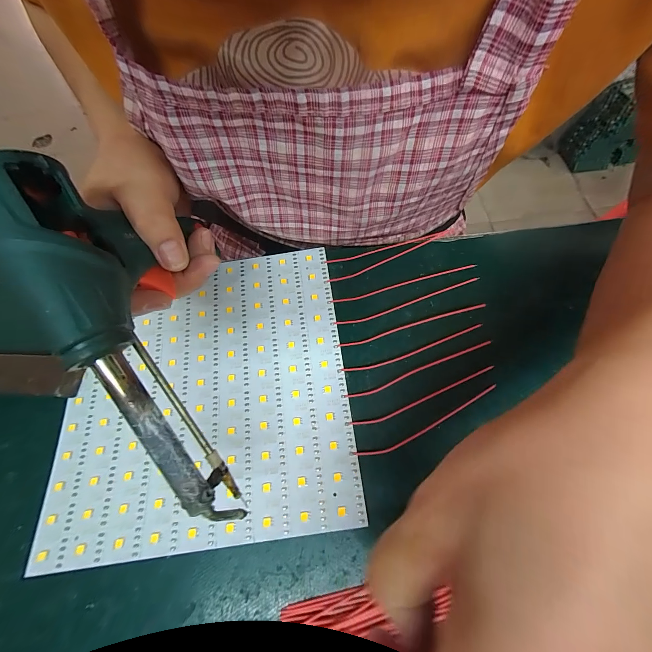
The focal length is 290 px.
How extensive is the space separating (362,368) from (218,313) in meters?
0.128

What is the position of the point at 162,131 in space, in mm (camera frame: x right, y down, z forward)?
(-88, -105, 157)

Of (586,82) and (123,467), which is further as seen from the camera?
(123,467)

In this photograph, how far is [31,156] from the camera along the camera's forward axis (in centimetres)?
11.6

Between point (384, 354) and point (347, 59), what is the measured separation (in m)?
0.181

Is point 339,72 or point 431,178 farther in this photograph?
point 431,178

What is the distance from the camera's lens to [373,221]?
0.214 metres

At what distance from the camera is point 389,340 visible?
0.229 metres

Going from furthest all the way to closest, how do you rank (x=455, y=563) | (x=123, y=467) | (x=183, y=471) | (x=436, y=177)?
(x=123, y=467) > (x=436, y=177) > (x=183, y=471) > (x=455, y=563)

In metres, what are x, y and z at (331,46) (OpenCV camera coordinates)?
(0.003, -0.145, 0.150)

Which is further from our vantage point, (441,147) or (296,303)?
(296,303)

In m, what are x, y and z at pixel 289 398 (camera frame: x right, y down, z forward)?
(-0.027, 0.054, 0.215)

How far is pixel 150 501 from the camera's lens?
19.2cm

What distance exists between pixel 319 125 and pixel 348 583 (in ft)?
0.853

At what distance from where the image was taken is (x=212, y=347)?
23.4cm

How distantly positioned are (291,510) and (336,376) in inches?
3.60

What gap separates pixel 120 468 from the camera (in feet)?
0.662

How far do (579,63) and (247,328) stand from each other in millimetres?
247

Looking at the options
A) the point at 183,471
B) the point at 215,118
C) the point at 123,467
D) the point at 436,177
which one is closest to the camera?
the point at 183,471

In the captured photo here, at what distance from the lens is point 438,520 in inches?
3.83

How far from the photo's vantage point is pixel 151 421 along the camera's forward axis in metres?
0.128

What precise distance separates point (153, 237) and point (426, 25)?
0.168 m

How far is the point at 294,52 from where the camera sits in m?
0.151
